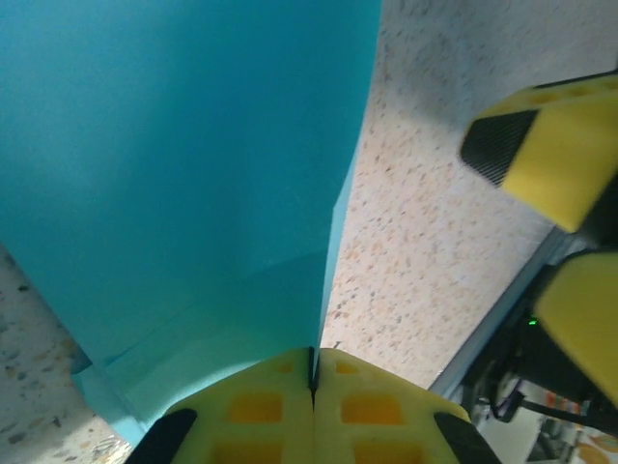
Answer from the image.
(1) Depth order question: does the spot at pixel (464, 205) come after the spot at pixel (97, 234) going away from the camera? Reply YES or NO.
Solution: YES
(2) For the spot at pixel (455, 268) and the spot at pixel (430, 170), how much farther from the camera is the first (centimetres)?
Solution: 5.2 cm
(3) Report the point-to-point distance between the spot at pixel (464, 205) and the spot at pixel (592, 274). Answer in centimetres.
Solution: 15.2 cm
